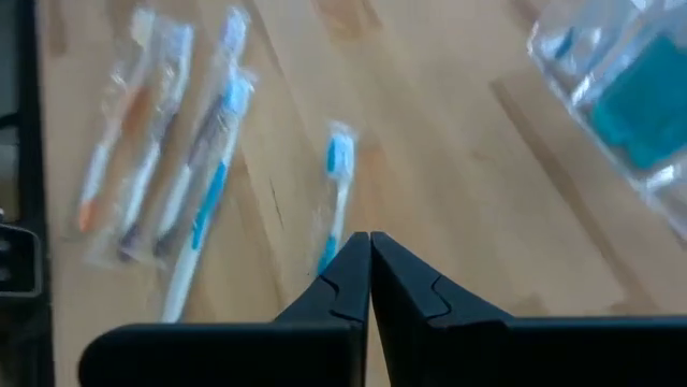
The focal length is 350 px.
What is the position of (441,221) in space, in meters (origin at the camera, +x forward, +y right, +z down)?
(0.216, 0.062, 0.020)

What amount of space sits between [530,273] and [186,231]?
8.31 inches

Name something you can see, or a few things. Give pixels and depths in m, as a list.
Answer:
- loose brush [340, 160]: 0.233 m

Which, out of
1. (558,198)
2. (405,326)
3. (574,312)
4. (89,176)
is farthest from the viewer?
(89,176)

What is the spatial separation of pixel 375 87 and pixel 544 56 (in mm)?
125

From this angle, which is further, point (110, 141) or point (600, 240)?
point (110, 141)

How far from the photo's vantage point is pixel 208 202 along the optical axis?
228mm

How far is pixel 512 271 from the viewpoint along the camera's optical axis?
0.663 ft

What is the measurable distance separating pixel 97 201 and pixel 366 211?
18.3 centimetres

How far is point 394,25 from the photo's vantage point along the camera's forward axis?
272 mm

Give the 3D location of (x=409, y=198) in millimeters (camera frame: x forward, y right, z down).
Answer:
(223, 43, 5)

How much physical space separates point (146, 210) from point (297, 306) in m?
0.207

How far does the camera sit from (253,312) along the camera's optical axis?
206 millimetres

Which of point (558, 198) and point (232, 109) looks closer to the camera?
point (558, 198)

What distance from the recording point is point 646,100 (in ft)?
0.615

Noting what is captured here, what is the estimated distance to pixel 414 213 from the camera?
219 millimetres

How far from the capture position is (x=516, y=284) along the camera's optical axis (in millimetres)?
199

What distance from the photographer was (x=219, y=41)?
0.913ft
